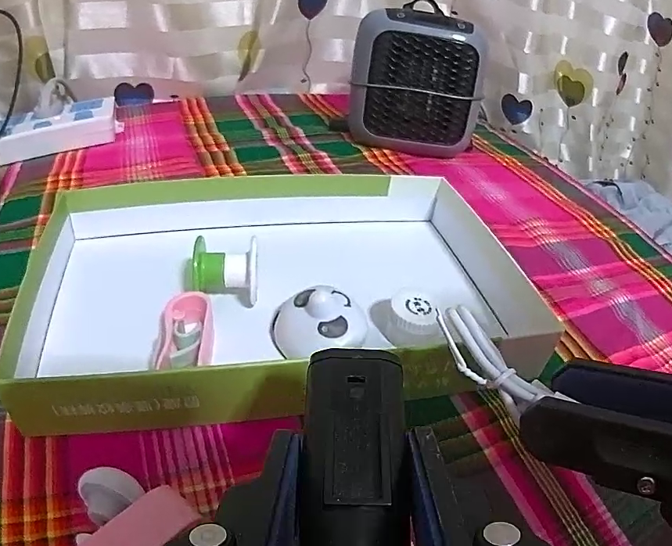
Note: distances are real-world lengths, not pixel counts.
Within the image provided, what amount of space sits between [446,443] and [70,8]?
506mm

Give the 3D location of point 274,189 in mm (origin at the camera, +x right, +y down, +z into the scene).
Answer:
(-37, -50, 284)

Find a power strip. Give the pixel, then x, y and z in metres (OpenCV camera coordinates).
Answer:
(59, 130), at (-0.249, -0.134, 0.371)

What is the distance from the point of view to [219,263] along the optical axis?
0.734 feet

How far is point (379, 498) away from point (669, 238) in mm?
612

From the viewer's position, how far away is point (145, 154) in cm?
38.1

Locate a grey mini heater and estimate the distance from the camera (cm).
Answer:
(418, 83), 39.1 cm

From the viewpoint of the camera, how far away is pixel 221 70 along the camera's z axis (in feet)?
1.666

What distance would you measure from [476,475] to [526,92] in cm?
58.8

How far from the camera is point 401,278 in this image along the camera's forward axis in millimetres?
271

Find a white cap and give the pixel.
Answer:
(415,311)

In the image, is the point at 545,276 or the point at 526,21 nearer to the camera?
the point at 545,276

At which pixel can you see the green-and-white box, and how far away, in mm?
[211, 404], 171 mm

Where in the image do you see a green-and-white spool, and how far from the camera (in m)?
[223, 267], 0.224 m

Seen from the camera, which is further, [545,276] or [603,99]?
[603,99]

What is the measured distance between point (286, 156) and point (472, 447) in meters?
0.287

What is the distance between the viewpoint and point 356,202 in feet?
0.993

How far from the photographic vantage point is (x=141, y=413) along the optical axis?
0.165 meters

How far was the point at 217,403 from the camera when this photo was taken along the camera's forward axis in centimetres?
17.2

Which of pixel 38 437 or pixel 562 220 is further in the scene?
pixel 562 220

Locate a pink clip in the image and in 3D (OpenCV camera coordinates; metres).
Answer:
(121, 513), at (-0.067, 0.072, 0.124)

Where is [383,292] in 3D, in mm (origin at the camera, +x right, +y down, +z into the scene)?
(26, 10, 259)

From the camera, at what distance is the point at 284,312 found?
0.218 metres
